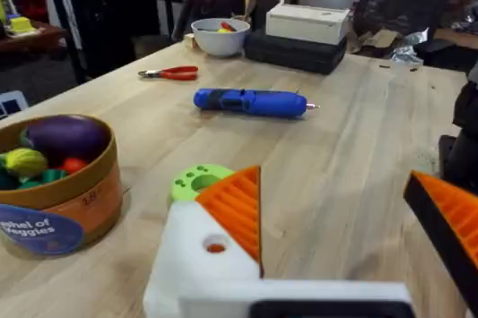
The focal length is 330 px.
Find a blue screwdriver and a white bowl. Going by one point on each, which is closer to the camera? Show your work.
Blue screwdriver: at (268, 103), depth ≈ 57.5 cm
White bowl: at (220, 44), depth ≈ 81.0 cm
Comparison: 57.5 < 81.0
Answer: blue screwdriver
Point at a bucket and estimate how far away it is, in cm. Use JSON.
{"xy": [55, 215], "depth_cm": 29.8}
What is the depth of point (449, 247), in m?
0.16
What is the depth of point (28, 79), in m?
2.81
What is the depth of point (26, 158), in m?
0.31
